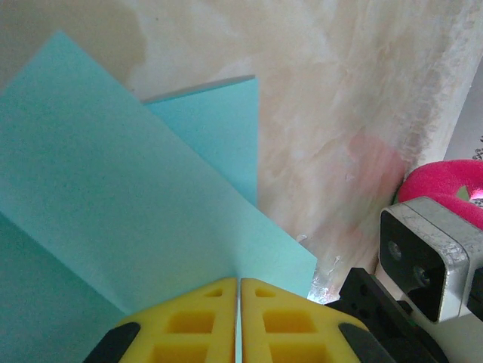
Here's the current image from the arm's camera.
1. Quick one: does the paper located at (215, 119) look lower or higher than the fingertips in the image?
In the image, the paper located at (215, 119) appears higher than the fingertips.
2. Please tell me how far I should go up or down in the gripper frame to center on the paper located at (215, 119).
The TCP, moving up or down in the tool frame to center on the paper located at (215, 119), needs to go 5.3 cm up.
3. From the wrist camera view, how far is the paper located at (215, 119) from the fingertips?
The paper located at (215, 119) sits 5.4 cm from the gripper's fingertips.
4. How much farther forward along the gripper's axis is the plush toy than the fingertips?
Along where the gripper points, the separation between its tips and the plush toy is 17.7 cm.
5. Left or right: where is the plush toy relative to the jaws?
To grasp the plush toy, the jaws have to slide right.
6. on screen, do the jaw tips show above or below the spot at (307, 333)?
The jaw tips appear above the spot at (307, 333) in the photo.
